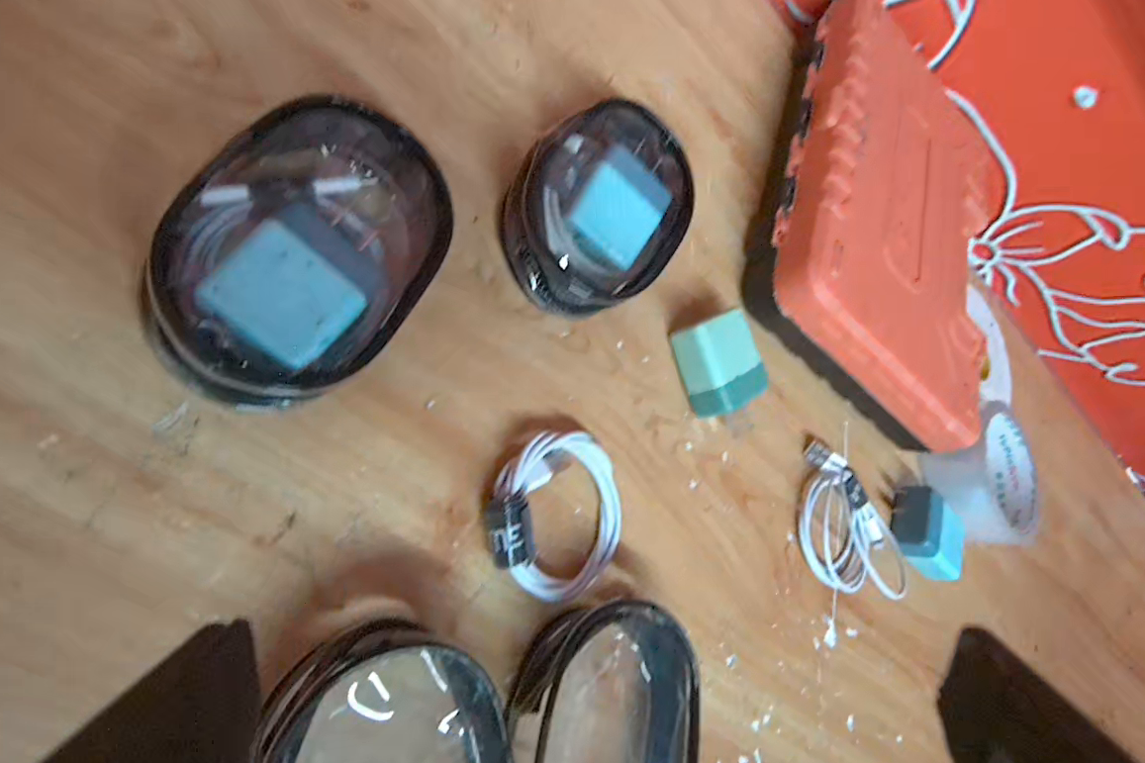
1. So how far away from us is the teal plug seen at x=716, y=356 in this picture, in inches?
13.3
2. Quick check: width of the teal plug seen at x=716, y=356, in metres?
0.043
